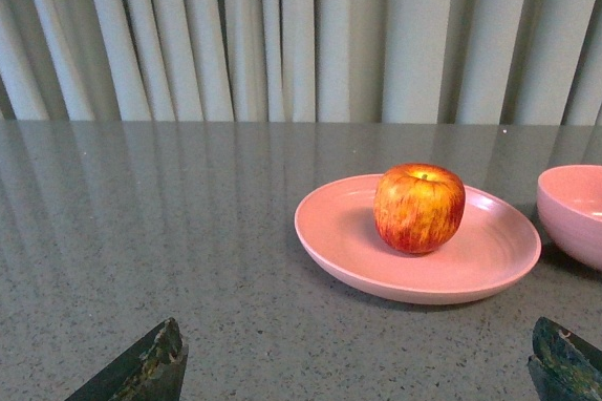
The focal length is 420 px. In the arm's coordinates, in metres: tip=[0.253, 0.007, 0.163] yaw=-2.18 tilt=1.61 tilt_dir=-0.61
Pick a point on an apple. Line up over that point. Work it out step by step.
Apple: pixel (417, 208)
Where the gripper would land: below the image
Gap right in the image ≈ 0.069 m
Gap up in the image ≈ 0.196 m
Image right, in the arm's axes = (cos(yaw), sin(yaw)) = (cos(-2.18), sin(-2.18)) = (-0.572, -0.820)
Image up, in the arm's axes = (-sin(yaw), cos(yaw)) = (0.820, -0.572)
Move = gap right × image right + gap up × image up = 0.069 × (-0.572, -0.820) + 0.196 × (0.820, -0.572) = (0.121, -0.169) m
Target = tip + move = (0.253, 0.007) + (0.121, -0.169) = (0.374, -0.162) m
Length of the move = √(0.121² + (-0.169)²) = 0.208 m
Lined up before the move (within 0.02 m)? 0.208 ≥ 0.02, so no
